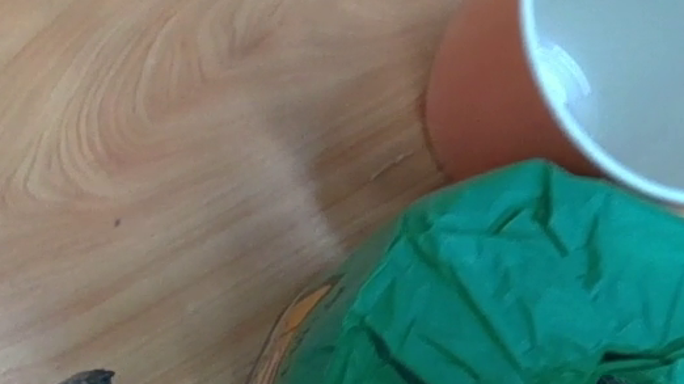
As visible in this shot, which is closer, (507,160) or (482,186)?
(482,186)

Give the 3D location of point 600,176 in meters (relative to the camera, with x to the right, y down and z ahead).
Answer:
(0.054, -0.003, 0.176)

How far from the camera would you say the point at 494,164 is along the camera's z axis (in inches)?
8.67

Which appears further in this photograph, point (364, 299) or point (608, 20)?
point (608, 20)

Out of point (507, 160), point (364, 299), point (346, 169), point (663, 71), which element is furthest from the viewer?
point (346, 169)

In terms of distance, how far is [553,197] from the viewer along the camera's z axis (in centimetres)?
15.8

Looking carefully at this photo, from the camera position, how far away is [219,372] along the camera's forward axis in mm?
253

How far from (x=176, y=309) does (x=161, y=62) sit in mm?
74

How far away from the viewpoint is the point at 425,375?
0.14 m

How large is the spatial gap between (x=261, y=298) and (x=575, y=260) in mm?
124

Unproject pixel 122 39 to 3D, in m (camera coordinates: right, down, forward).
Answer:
(-0.065, -0.044, 0.261)

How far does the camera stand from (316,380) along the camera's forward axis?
14.7 centimetres

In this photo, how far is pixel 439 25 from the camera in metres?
0.28

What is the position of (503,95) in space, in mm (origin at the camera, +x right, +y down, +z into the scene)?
(37, -21, 196)

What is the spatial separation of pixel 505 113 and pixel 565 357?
0.07 meters

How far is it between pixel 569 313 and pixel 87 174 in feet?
0.52

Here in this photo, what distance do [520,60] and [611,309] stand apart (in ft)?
0.18

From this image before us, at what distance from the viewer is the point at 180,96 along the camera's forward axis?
0.859 feet

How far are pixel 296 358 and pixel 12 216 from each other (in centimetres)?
12.8

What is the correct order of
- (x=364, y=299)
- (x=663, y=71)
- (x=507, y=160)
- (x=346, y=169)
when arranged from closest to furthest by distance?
1. (x=364, y=299)
2. (x=507, y=160)
3. (x=663, y=71)
4. (x=346, y=169)

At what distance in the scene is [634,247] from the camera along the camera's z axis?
15.8 centimetres

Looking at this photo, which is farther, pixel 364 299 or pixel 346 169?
pixel 346 169

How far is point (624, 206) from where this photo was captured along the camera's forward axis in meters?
0.16
